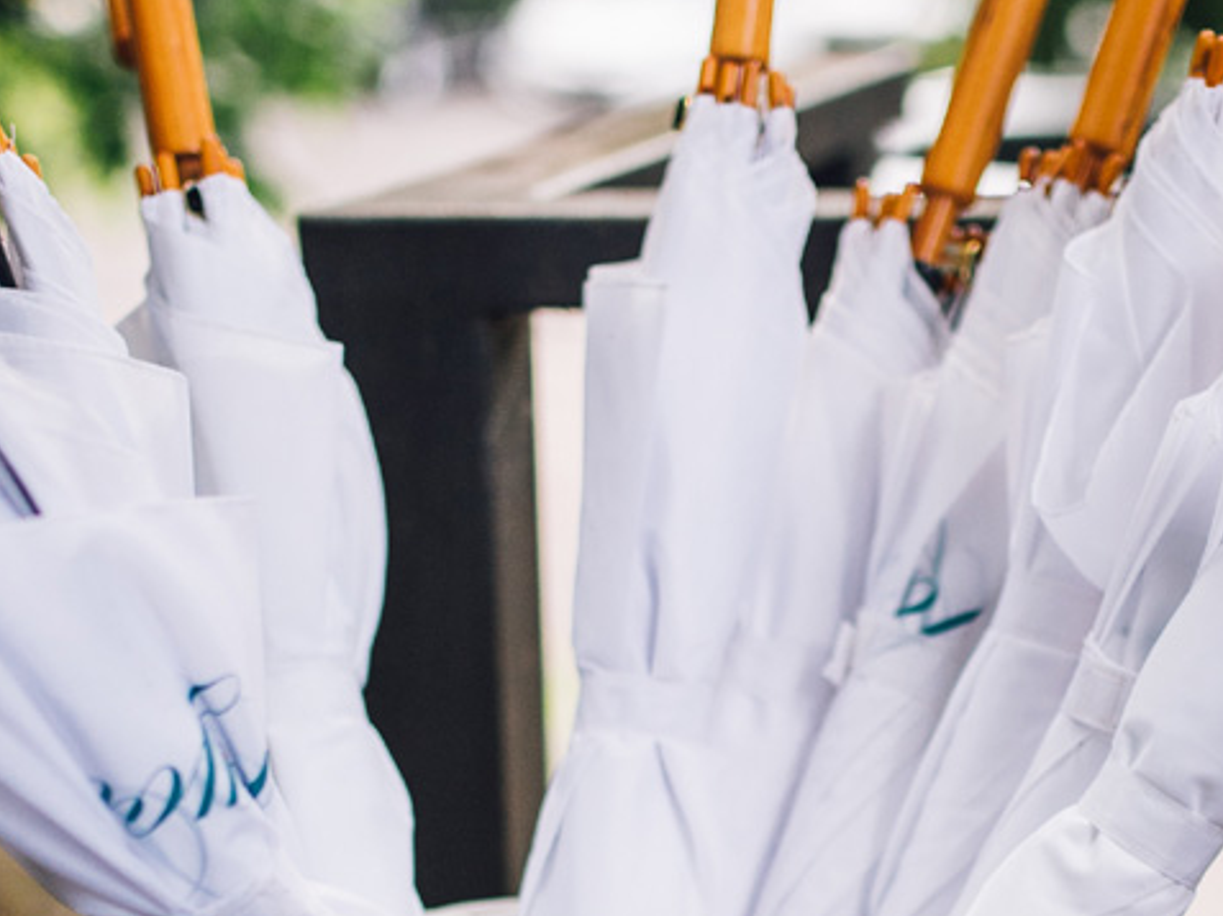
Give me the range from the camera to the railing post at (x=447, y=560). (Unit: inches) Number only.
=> 50
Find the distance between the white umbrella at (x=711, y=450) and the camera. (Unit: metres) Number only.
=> 1.09
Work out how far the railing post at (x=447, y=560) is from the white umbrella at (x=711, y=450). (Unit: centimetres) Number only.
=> 23
